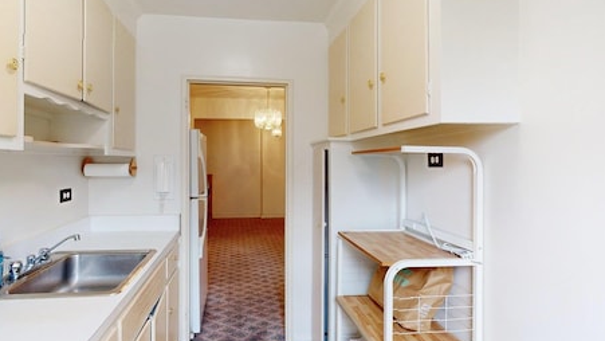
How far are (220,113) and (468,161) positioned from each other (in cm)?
546

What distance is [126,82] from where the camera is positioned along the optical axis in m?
2.08

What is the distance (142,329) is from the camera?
1433 millimetres

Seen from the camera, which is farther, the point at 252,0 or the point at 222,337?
the point at 222,337

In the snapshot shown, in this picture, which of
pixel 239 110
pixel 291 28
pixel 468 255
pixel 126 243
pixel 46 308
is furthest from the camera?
pixel 239 110

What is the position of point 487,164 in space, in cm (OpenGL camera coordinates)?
(72, 3, -139)

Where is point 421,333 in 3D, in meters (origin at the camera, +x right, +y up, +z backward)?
(0.50, -0.70, -1.51)

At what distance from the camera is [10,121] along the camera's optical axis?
0.96 m

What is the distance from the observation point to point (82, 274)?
1.70 m

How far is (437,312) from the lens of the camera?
1.65 m

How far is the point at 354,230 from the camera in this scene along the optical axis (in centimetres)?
207

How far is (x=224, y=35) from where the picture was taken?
2451 millimetres

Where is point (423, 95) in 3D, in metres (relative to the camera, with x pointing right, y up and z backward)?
(0.42, 0.26, -1.21)

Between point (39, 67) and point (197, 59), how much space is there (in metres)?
1.41

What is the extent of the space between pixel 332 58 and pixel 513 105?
58.6 inches

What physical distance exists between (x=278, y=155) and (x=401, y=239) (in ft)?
19.1

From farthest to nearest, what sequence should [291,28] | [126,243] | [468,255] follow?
[291,28] → [126,243] → [468,255]

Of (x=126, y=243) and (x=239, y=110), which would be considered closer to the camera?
(x=126, y=243)

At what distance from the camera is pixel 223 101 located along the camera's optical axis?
6.33 m

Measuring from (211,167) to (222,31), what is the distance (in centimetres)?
506

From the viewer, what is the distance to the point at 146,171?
2356 mm

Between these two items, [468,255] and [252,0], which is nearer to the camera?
[468,255]

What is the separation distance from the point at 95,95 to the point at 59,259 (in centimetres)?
86
